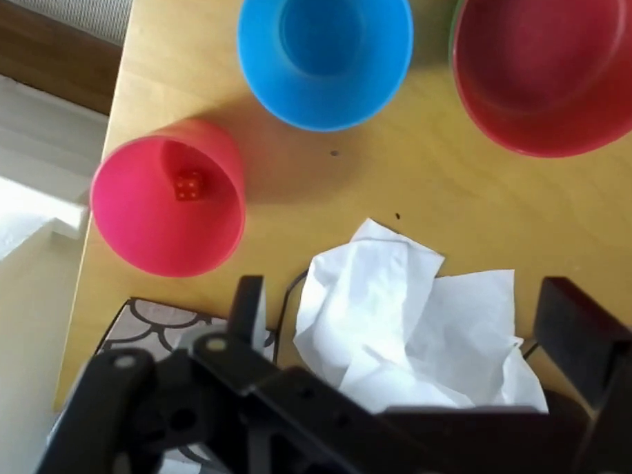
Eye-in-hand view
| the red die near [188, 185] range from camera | 0.316 m |
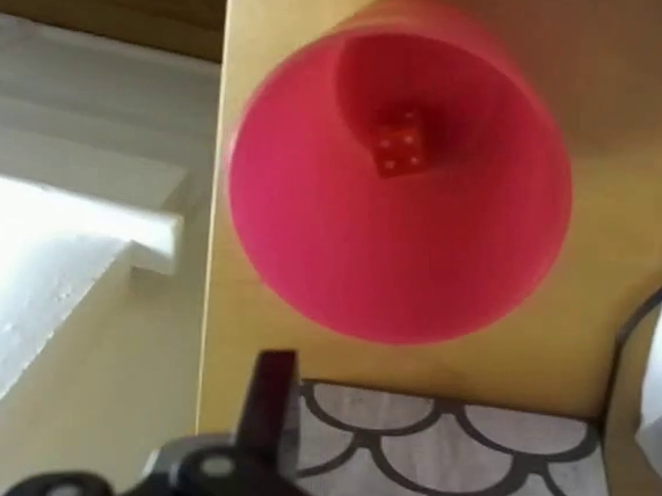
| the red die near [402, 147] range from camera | 0.253 m |
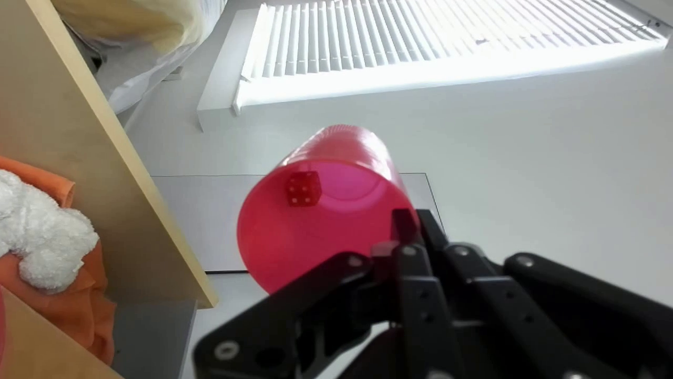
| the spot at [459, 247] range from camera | 0.129 m |
